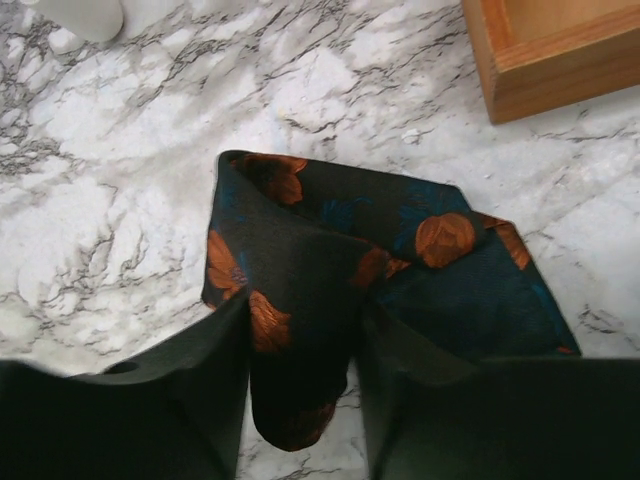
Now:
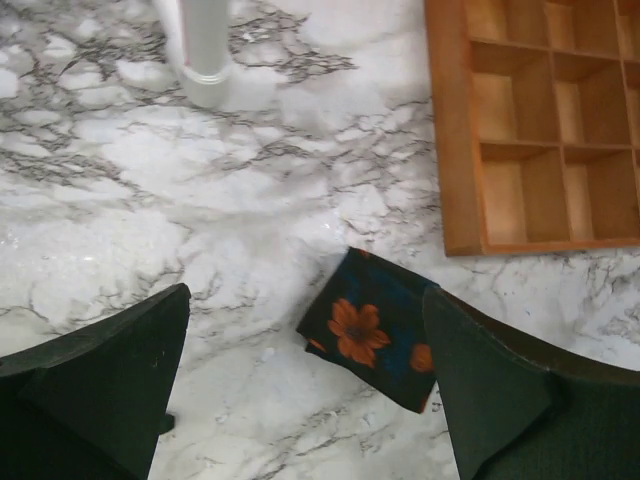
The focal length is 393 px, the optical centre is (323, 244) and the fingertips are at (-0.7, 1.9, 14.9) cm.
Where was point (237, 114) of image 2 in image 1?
[145, 33]
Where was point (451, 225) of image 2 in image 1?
[478, 57]
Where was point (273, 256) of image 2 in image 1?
[197, 199]
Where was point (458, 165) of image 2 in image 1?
out of view
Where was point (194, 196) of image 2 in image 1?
[115, 149]
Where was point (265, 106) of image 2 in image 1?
[171, 6]
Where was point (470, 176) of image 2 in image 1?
out of view
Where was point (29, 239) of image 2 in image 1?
[12, 230]
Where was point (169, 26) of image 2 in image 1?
out of view
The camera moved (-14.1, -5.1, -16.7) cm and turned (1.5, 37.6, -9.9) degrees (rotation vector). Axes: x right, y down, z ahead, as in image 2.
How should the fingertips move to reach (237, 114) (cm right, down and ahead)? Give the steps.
Match in image 1: (145, 33)
Lens distortion: small
With the camera's turn undone = (145, 33) rotated by (-1.5, -37.6, 9.9) degrees = (-294, -201)
Disparity in x = -294 - 237 = -531 px
Pixels from centre = -294 - 323 = -617 px
Depth = (focal length * move right - pixels from centre * move ahead) / disparity = (393 * (-14.1) - (-617) * (-16.7)) / (-531) = (-5541.3 - 10303.9) / (-531) = -15845.2 / (-531) = 29.8 cm
Right of the camera = (x - centre x) * depth / focal length = (237 - 323) * 29.8 / 393 = -6.5 cm
Down from the camera = (y - centre y) * depth / focal length = (114 - 244) * 29.8 / 393 = -9.9 cm
Offset = (right, down, depth) - fingertips = (-6.5, -9.9, 29.8) - (-0.7, 1.9, 14.9) = (-5.8, -11.8, 14.9) cm
Is that point where the fingertips would close? no
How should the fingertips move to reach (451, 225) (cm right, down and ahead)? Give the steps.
Match in image 1: (478, 57)
Lens distortion: small
With the camera's turn undone = (478, 57) rotated by (-1.5, -37.6, 9.9) degrees = (238, 85)
Disparity in x = 238 - 451 = -213 px
Pixels from centre = 238 - 323 = -85 px
Depth = (focal length * move right - pixels from centre * move ahead) / disparity = (393 * (-14.1) - (-85) * (-16.7)) / (-213) = (-5541.3 - 1419.5) / (-213) = -6960.8 / (-213) = 32.7 cm
Right of the camera = (x - centre x) * depth / focal length = (451 - 323) * 32.7 / 393 = 10.7 cm
Down from the camera = (y - centre y) * depth / focal length = (225 - 244) * 32.7 / 393 = -1.6 cm
Offset = (right, down, depth) - fingertips = (10.7, -1.6, 32.7) - (-0.7, 1.9, 14.9) = (11.4, -3.5, 17.8) cm
Is that point where the fingertips would close? no
